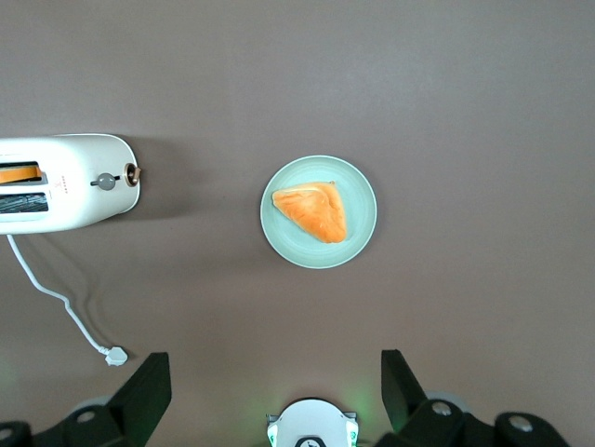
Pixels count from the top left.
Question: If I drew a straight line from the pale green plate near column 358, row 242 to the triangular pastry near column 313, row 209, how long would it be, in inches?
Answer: 4.2

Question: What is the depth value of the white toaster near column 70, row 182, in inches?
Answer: 18.6

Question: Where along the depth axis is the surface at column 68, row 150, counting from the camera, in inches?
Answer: 18.8

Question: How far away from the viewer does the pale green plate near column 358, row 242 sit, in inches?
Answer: 25.0

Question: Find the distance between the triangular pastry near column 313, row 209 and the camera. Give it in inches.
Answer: 23.2

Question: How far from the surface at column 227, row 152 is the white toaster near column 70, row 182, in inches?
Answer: 9.4

